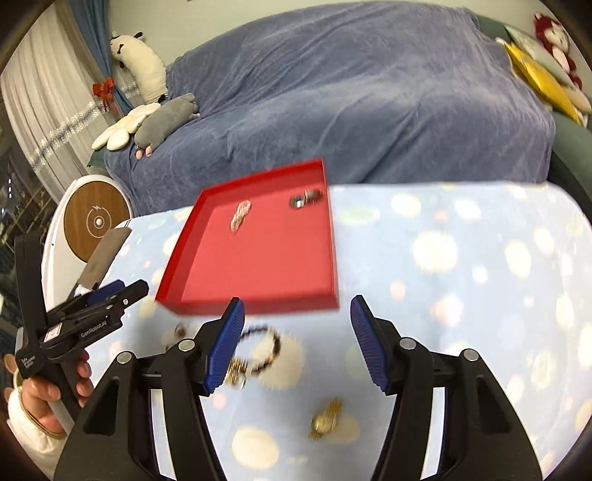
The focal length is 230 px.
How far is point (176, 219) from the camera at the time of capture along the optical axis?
1.529ft

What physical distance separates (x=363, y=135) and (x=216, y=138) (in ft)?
1.86

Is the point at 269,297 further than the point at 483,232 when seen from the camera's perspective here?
No

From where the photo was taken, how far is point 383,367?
0.07m

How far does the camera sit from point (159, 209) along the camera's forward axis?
1.08 m

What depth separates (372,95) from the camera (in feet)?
2.12

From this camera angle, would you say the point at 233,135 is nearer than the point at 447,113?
No

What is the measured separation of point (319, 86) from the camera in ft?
2.72

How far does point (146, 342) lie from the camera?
275mm

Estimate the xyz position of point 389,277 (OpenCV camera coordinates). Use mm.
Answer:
(110, 44, 251)

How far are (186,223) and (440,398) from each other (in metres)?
0.43

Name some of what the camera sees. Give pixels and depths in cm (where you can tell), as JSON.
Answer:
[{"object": "red tray", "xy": [259, 303], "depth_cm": 23.0}, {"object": "pearl bracelet", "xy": [240, 215]}, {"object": "gold watch", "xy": [325, 419], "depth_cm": 16.1}, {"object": "silver watch", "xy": [305, 198], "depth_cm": 37.2}, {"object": "dark beaded bracelet", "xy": [265, 347]}]

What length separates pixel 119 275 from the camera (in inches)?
15.87

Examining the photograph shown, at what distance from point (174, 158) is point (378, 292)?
100.8 centimetres

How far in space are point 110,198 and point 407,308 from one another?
139.1 cm

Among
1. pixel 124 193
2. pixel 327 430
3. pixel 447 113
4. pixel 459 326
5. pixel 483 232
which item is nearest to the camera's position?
pixel 327 430

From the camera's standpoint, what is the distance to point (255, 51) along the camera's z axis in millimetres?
884

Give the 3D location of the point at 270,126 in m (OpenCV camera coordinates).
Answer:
(-0.091, -0.404, 0.734)
